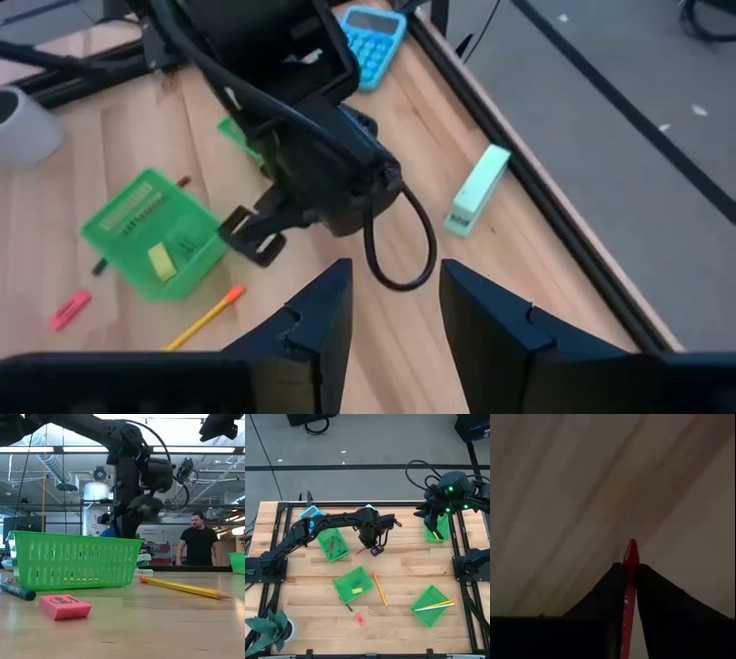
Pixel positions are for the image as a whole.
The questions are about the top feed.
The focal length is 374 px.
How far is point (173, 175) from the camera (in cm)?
54.0
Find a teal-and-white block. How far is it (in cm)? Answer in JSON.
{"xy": [477, 190], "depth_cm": 42.8}
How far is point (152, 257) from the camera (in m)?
0.47
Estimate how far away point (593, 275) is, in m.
0.41
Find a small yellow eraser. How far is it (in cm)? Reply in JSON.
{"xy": [160, 262], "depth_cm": 46.9}
